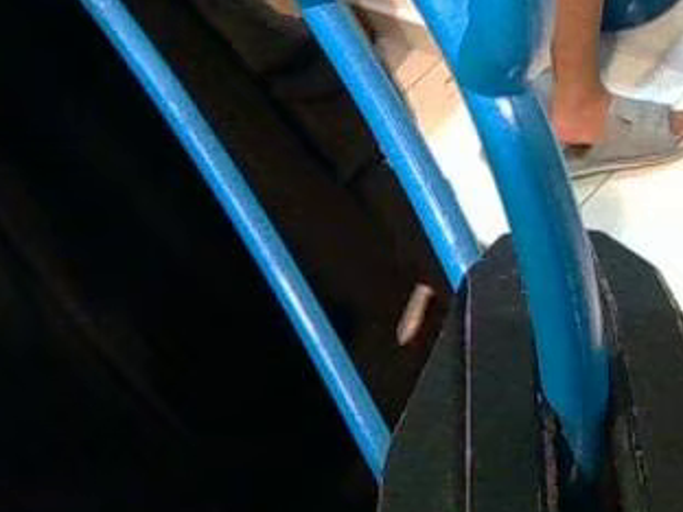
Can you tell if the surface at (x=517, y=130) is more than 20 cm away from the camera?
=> no
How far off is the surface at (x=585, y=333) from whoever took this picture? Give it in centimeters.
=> 7.1 cm
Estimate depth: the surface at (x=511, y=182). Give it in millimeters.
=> 69 mm
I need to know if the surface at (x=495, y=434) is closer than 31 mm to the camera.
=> no
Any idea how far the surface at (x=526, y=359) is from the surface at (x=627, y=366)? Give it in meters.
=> 0.009 m
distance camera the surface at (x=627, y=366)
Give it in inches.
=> 2.9 in
